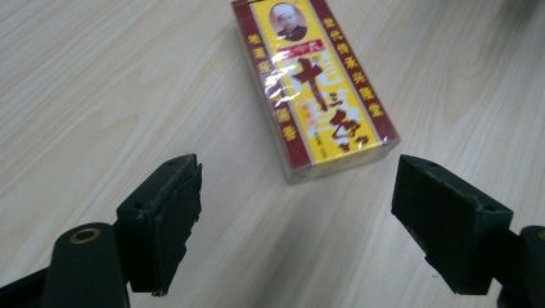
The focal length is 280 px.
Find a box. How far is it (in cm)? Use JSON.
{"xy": [336, 134], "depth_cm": 14.2}
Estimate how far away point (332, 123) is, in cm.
14.5
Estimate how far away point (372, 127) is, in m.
0.144
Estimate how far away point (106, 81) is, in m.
0.181
